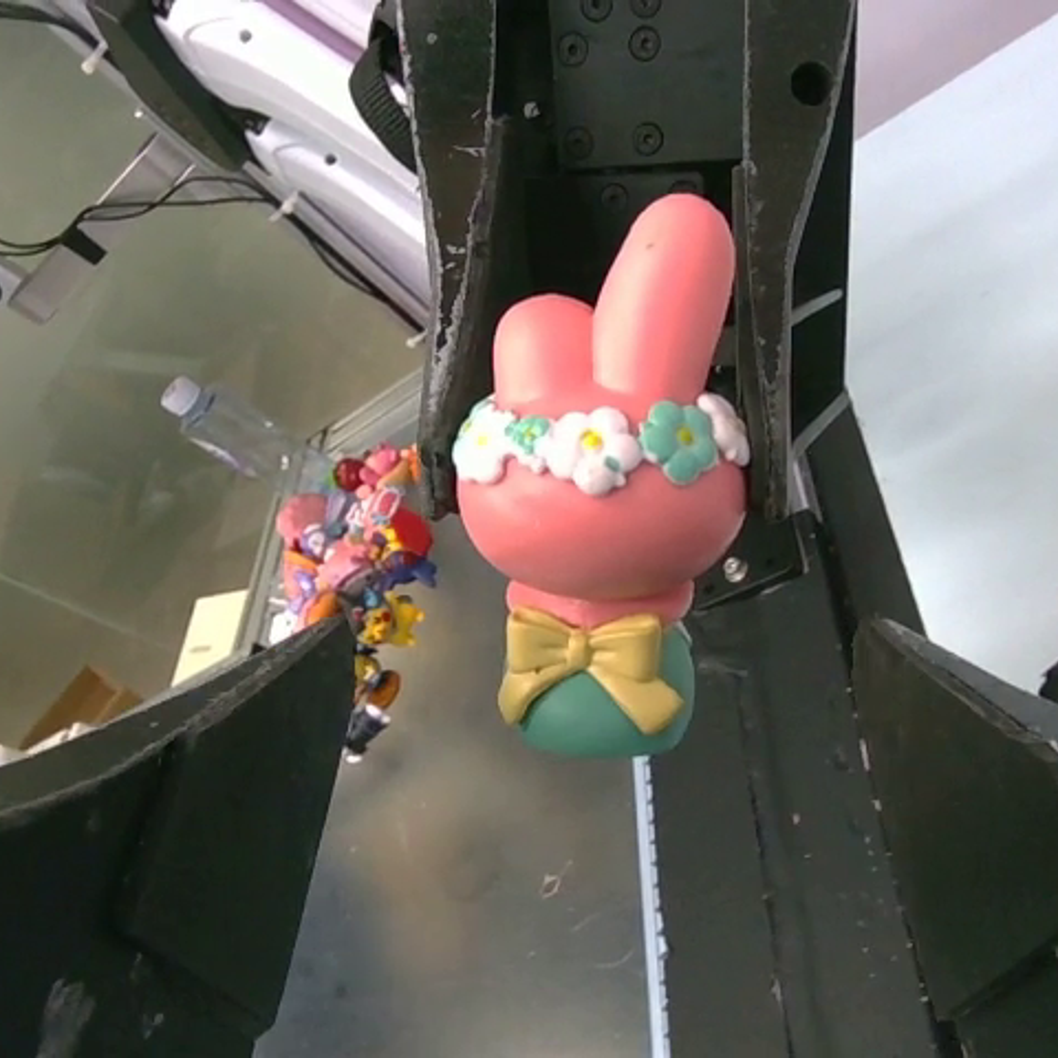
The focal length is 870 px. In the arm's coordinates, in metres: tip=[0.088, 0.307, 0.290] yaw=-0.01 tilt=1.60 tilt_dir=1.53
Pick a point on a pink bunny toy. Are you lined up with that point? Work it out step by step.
Pink bunny toy: at (598, 461)
Going straight down, the gripper lands at: (604, 632)
Gap right in the image ~ 0.027 m
Gap up in the image ~ -0.008 m, ignoring height (the point only appears above the landing spot because of the viewpoint)
Image right, in the arm's axes = (cos(yaw), sin(yaw)) = (cos(-0.01), sin(-0.01)) = (1.000, -0.010)
Image up, in the arm's axes = (-sin(yaw), cos(yaw)) = (0.010, 1.000)
Move = gap right * image right + gap up * image up = 0.027 * (1.000, -0.010) + (-0.008) * (0.010, 1.000) = (0.027, -0.008) m
Target = tip + move = (0.088, 0.307) + (0.027, -0.008) = (0.115, 0.299) m
Distance to move = sqrt(0.027**2 + (-0.008)**2) = 0.028 m
Lined up (within 0.02 m)? 0.028 >= 0.02, so no
